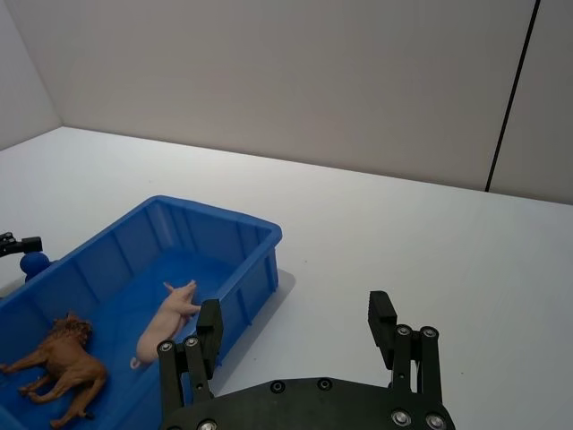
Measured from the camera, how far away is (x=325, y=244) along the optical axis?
428mm

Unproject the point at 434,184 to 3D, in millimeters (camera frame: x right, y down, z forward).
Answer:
(221, -46, 517)

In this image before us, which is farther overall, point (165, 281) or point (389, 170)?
point (389, 170)

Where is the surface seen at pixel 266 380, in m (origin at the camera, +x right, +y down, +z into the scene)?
(-0.015, 0.139, 0.295)

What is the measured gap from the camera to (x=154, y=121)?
71.6 centimetres

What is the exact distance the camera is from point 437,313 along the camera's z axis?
333mm

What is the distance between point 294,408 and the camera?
104 mm

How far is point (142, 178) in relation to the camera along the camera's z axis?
0.612 metres

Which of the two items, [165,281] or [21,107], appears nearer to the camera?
[165,281]

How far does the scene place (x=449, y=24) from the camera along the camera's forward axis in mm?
403

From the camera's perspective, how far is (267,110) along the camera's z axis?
1.906 ft

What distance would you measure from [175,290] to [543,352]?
33.2 centimetres

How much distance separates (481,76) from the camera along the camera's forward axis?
41.5 centimetres

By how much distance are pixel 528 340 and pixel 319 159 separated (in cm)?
38.3

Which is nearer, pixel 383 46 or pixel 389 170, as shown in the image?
pixel 383 46

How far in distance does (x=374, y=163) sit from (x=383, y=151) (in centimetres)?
2.5

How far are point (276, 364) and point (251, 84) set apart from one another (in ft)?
1.417
